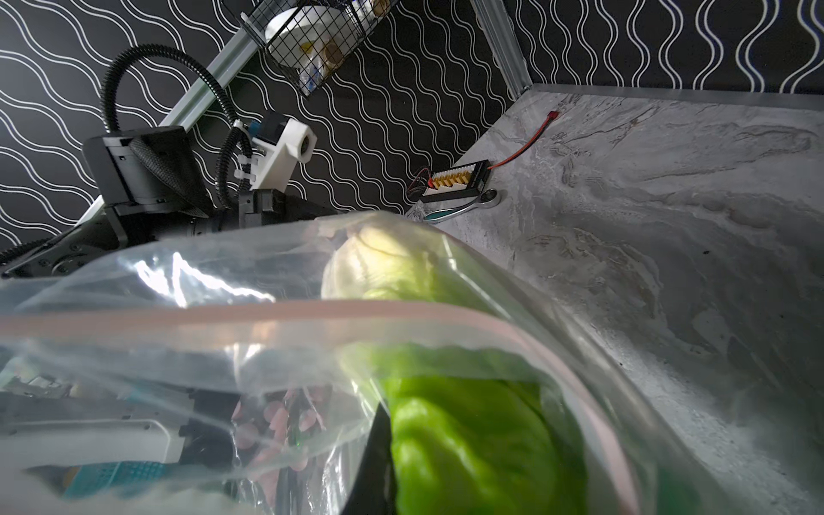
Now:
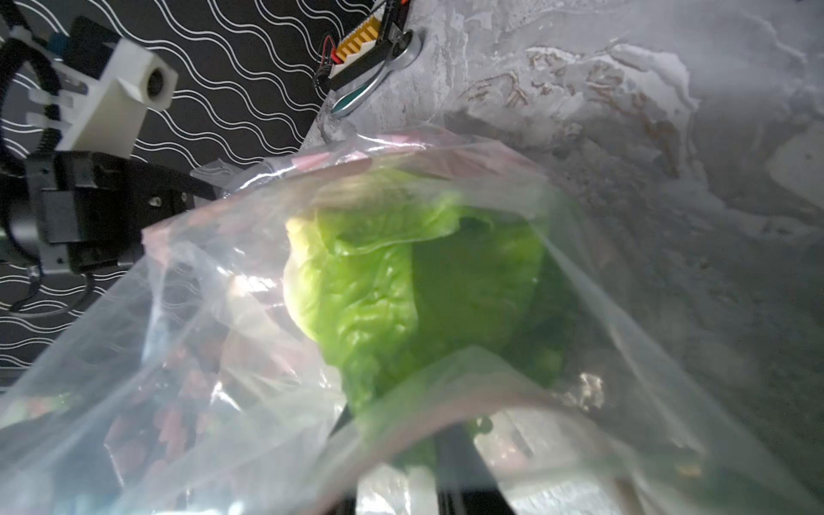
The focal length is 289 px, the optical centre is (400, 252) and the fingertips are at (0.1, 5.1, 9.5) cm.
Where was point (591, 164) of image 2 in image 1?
[610, 301]
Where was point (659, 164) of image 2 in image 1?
[645, 309]
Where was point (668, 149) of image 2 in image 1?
[649, 303]
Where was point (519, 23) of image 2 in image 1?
[569, 212]
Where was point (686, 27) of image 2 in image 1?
[657, 248]
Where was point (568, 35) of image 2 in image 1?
[597, 229]
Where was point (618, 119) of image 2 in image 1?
[624, 282]
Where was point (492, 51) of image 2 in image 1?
[551, 221]
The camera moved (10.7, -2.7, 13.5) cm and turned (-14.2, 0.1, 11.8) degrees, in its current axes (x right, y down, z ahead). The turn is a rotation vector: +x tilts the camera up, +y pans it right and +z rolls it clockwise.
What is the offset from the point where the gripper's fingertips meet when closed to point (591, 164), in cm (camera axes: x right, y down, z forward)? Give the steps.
In image 1: (610, 301)
Lens distortion: small, but non-square pixels can throw off triangulation
Depth by eye ~ 15.0 cm
Right of the camera ~ 10.0 cm
Down from the camera ~ -4.3 cm
Offset = (right, down, depth) - fingertips = (10.0, -4.3, 15.0) - (0.1, 5.1, 9.5) = (9.9, -9.4, 5.5) cm
Is that point where the fingertips would close? no
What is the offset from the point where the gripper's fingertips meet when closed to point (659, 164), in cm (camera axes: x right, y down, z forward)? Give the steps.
In image 1: (645, 309)
Lens distortion: small, but non-square pixels can throw off triangulation
Depth by eye ~ 13.0 cm
Right of the camera ~ 11.7 cm
Down from the camera ~ -3.7 cm
Offset = (right, down, depth) - fingertips = (11.7, -3.7, 13.0) - (0.1, 5.1, 9.5) = (11.6, -8.8, 3.5) cm
Is that point where the fingertips would close? no
